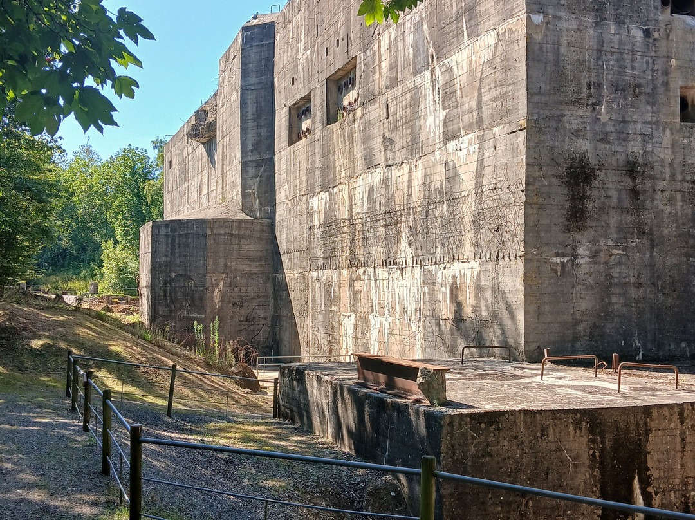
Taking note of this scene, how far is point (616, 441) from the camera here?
769 centimetres

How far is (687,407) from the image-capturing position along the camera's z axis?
7867mm

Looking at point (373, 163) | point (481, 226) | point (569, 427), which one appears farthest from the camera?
point (373, 163)

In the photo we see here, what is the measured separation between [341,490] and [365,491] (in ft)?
1.01

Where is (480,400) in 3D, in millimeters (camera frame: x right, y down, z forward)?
(1573, 1664, 8117)

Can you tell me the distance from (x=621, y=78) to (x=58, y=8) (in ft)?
32.9

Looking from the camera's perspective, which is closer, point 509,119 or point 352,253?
point 509,119

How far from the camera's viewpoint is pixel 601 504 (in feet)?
9.93

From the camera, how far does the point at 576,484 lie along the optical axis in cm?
757

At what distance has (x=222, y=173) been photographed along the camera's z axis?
2762cm

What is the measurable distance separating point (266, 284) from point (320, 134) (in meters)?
6.18

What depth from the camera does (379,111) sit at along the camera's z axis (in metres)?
16.5

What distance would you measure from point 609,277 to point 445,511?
6297 mm

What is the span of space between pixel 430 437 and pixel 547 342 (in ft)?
15.9

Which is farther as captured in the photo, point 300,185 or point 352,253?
point 300,185

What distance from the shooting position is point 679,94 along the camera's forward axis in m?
12.3

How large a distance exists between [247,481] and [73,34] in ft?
19.4

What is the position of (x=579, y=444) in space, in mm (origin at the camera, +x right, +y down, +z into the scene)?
(2562, 2036, 7574)

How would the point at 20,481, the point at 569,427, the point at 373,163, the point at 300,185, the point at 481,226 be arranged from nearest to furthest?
1. the point at 20,481
2. the point at 569,427
3. the point at 481,226
4. the point at 373,163
5. the point at 300,185

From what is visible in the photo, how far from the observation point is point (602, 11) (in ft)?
39.2

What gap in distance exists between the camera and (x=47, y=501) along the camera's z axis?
5.86m

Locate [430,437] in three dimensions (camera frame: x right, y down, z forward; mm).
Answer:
(909, 1934, 7480)

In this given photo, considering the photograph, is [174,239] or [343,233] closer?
[343,233]
